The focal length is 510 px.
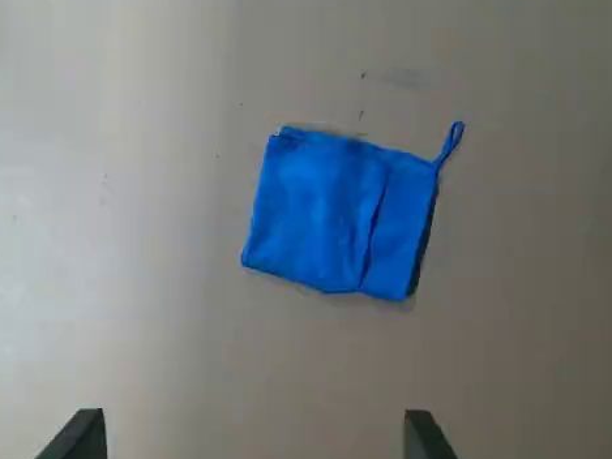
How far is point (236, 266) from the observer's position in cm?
51.3

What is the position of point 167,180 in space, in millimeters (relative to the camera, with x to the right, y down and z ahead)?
(-139, -49, 505)

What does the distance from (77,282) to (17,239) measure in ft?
0.253

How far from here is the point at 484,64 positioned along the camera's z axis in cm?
48.9

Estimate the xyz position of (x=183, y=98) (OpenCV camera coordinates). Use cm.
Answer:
(-12.1, -12.9, 49.6)

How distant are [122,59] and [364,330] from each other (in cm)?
36.4

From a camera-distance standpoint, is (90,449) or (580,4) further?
(580,4)

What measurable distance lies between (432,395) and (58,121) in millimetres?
474

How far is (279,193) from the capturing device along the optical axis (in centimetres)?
49.5

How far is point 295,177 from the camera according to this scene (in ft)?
1.614

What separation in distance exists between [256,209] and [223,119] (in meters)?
0.095

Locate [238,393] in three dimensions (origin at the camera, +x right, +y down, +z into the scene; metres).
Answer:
(-0.072, 0.173, 0.527)

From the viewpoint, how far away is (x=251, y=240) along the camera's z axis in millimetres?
498

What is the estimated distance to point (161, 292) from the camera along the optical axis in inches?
20.35

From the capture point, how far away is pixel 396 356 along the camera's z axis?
20.47 inches

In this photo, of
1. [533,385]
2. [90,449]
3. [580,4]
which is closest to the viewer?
[90,449]

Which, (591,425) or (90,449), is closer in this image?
(90,449)

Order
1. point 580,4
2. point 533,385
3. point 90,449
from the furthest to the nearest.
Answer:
point 533,385 > point 580,4 > point 90,449

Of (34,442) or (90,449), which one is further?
(34,442)

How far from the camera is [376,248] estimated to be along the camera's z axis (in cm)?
49.8

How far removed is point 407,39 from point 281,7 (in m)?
0.125

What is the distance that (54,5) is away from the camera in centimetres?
48.8

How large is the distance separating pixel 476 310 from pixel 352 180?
183 millimetres
